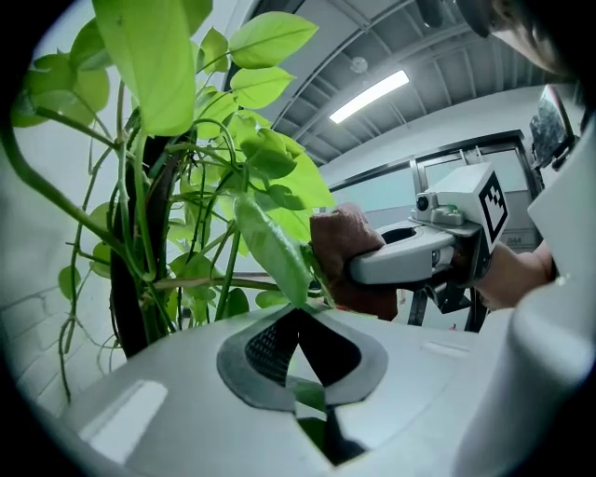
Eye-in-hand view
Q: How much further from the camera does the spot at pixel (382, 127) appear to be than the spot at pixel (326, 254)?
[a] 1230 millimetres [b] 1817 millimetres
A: b
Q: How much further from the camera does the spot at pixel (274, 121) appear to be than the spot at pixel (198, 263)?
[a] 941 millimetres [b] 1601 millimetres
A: b
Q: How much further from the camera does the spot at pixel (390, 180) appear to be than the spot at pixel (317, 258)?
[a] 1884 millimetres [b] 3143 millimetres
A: a
